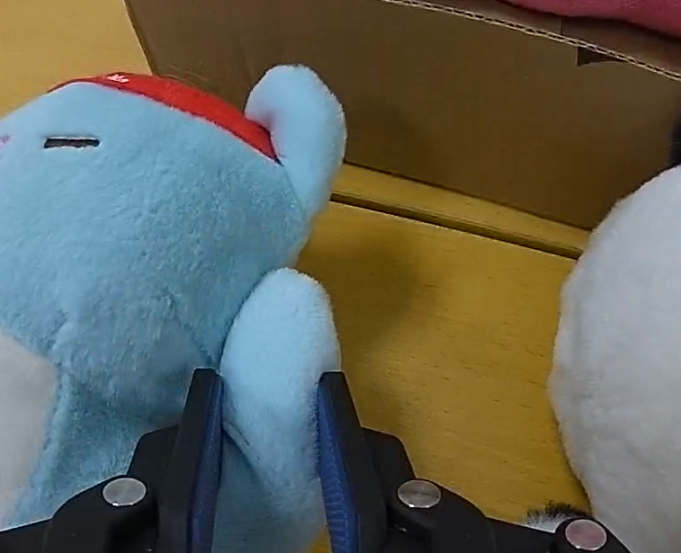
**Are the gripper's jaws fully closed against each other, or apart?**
The jaws are apart, with the plush toy's arm between them.

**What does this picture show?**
A black and blue gripper is positioned around the arm of a light blue plush toy on a wooden surface, with a cardboard box behind it and a fluffy white object to the right.

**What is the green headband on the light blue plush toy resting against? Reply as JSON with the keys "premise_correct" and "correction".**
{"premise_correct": false, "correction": "The band on the light blue plush toy's head is red, not green."}

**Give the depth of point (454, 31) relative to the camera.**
~5.7 in

